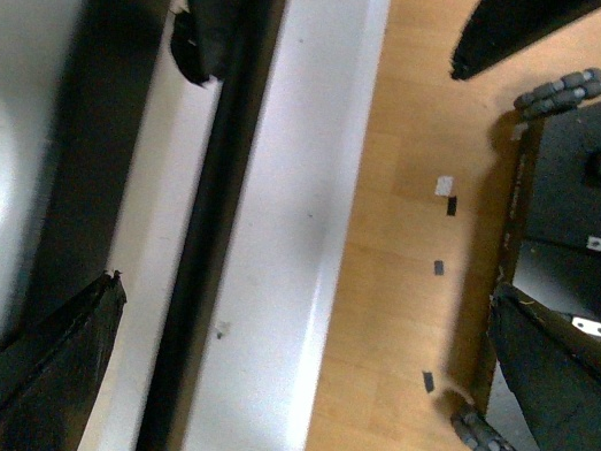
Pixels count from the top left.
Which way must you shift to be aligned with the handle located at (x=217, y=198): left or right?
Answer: left
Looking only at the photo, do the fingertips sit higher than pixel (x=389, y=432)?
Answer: yes
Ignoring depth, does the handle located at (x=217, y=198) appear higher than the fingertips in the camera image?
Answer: yes
